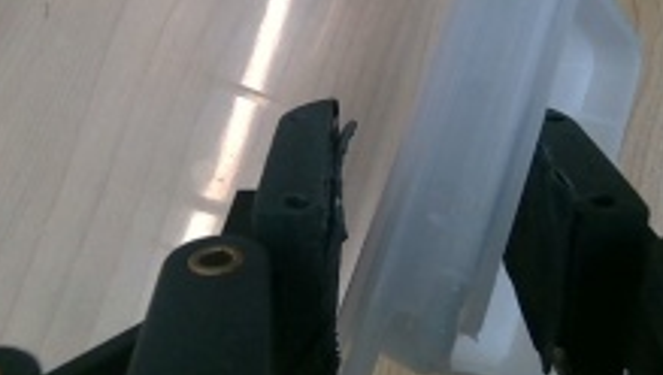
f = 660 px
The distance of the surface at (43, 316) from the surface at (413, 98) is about 11.0 centimeters.
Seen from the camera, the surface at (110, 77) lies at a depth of 17.9 centimeters.
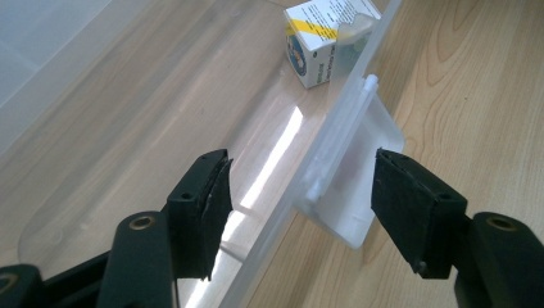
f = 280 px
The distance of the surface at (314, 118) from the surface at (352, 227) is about 10.9 centimeters.
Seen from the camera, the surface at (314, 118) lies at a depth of 22.3 centimeters.
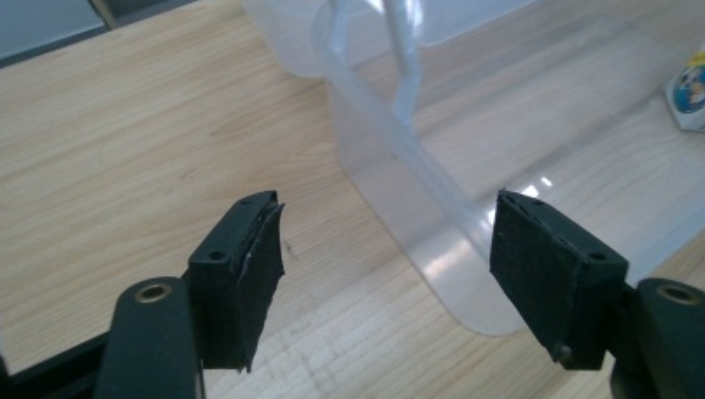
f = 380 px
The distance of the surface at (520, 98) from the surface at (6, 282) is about 37.6 centimeters.
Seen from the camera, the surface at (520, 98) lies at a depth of 29.8 centimeters.
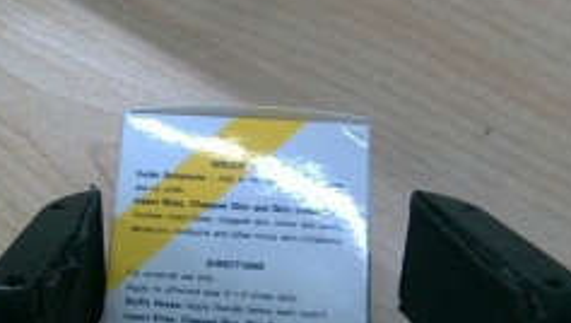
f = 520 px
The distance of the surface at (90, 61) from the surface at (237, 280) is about 8.7 centimeters.
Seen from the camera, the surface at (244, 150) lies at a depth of 9.2 centimeters.
